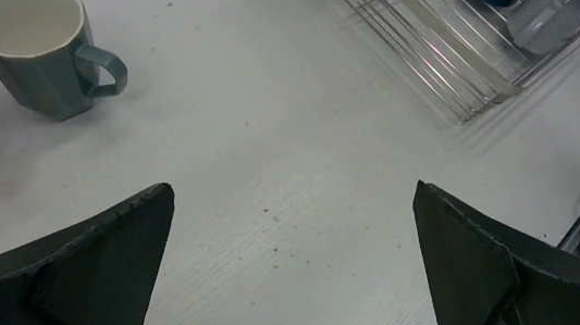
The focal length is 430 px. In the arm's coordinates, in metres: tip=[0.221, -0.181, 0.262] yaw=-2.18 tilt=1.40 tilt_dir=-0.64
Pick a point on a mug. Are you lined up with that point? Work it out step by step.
Mug: at (26, 25)
Going straight down, the gripper lands at: (239, 323)
Error right in the image ≈ -0.188 m
Error up in the image ≈ 0.189 m
Image right, in the arm's axes = (cos(yaw), sin(yaw)) = (cos(-2.18), sin(-2.18)) = (-0.572, -0.820)
Image up, in the arm's axes = (-sin(yaw), cos(yaw)) = (0.820, -0.572)
Move = error right · image right + error up · image up = -0.188 · (-0.572, -0.820) + 0.189 · (0.820, -0.572) = (0.263, 0.046) m
Target = tip + move = (0.221, -0.181) + (0.263, 0.046) = (0.484, -0.135) m
Distance to move = √(0.263² + 0.046²) = 0.267 m
Lined up (within 0.02 m)? 0.267 ≥ 0.02, so no
